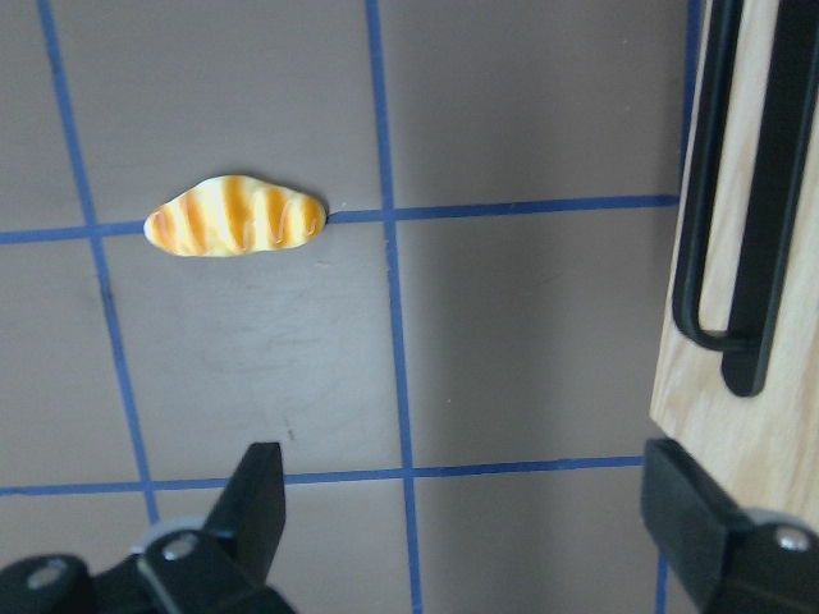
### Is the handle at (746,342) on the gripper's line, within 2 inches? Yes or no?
No.

